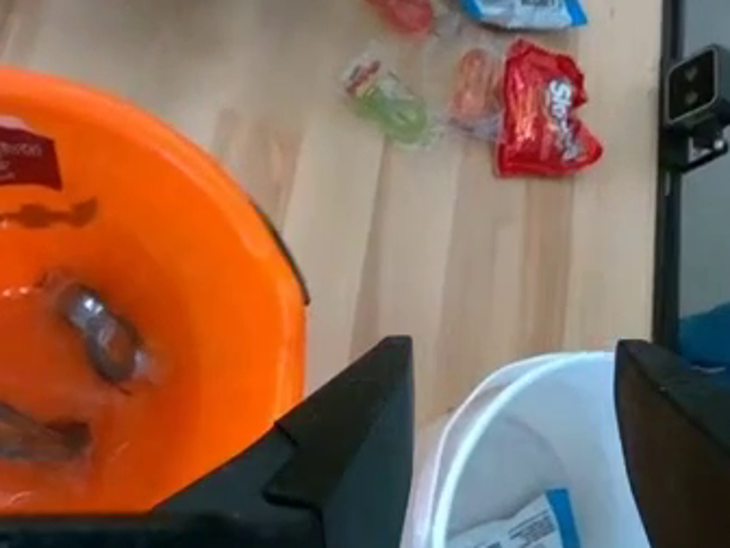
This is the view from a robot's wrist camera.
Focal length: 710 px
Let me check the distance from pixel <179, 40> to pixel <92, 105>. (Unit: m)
0.167 m
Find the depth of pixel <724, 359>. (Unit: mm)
1177 mm
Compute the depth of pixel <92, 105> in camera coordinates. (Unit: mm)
212 mm
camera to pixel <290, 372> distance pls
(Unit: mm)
212 mm
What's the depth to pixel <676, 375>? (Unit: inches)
3.4 in
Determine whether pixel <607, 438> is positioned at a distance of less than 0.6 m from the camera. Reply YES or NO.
YES
